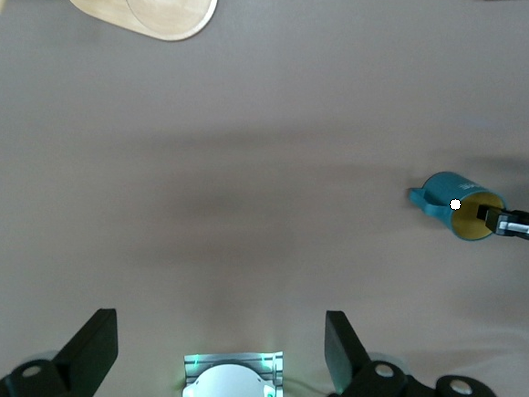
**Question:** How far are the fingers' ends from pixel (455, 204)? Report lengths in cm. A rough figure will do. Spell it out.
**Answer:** forty-five centimetres

